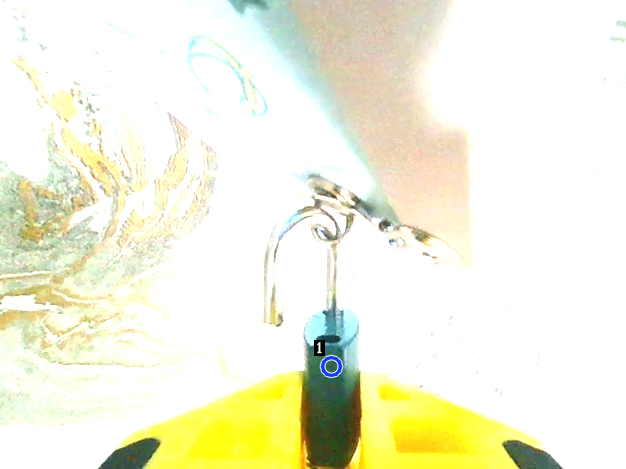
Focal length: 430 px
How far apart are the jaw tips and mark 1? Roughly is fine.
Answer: 0.02 m
